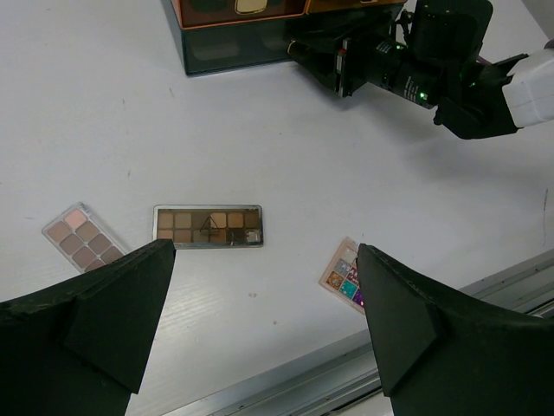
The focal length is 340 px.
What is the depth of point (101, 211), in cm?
39.6
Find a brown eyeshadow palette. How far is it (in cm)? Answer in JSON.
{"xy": [193, 225], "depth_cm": 40.4}
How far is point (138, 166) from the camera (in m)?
0.422
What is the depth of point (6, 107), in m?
0.417
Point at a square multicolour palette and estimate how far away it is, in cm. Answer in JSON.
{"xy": [339, 279], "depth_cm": 41.7}
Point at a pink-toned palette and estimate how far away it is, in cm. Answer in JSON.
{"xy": [80, 236], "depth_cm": 37.9}
